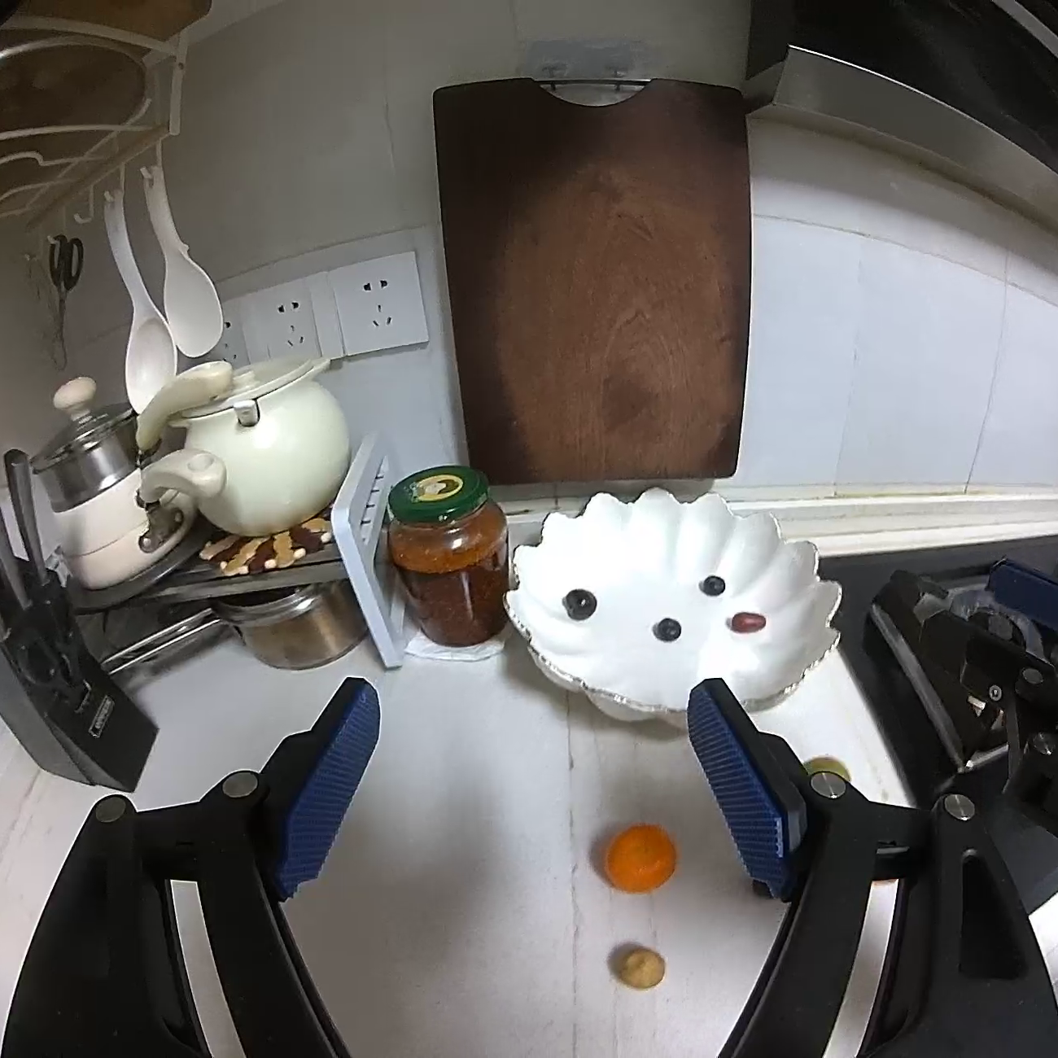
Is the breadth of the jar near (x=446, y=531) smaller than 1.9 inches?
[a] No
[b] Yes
[a]

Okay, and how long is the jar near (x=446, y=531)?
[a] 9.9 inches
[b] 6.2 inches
[b]

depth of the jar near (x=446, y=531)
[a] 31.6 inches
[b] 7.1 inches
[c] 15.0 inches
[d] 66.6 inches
[c]

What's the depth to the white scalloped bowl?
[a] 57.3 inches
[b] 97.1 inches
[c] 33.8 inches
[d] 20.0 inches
[d]

